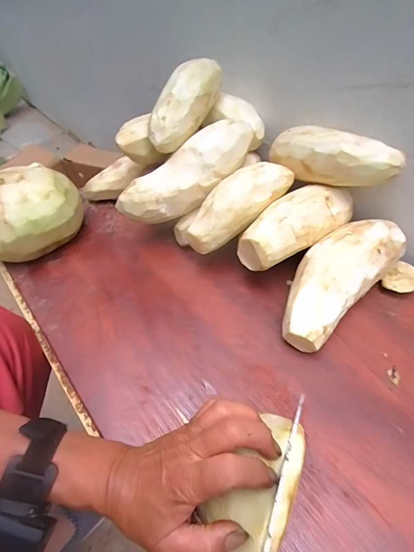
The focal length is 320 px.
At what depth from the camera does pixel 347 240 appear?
0.346 meters

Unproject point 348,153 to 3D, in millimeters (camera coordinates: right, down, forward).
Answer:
(154, -133, 346)

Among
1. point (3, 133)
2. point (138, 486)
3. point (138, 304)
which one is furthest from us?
point (3, 133)

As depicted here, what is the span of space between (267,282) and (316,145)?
17.0 cm

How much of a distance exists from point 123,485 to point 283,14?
0.501 metres

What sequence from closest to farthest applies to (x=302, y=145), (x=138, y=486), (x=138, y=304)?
(x=138, y=486) < (x=302, y=145) < (x=138, y=304)

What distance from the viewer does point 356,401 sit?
0.322m

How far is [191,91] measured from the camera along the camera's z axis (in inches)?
15.12

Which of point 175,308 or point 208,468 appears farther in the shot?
point 175,308

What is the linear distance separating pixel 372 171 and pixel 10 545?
1.538 ft

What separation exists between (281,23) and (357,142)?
171 millimetres

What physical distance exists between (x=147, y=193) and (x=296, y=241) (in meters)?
0.185

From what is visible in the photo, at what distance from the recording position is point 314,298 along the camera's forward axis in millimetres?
329

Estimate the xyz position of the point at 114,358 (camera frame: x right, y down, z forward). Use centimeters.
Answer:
(-10.7, 9.6, 36.6)

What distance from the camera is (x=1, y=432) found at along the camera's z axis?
24.5 cm

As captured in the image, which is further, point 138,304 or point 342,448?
point 138,304

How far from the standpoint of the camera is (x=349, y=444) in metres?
0.301

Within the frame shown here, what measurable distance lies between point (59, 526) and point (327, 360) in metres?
0.438

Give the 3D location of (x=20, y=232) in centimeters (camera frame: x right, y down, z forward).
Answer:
(-23.8, -5.6, 40.6)

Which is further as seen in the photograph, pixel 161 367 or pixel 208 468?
pixel 161 367

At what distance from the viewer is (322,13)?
0.370 metres

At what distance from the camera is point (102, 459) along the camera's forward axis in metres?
0.260

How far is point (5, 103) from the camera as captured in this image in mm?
1313
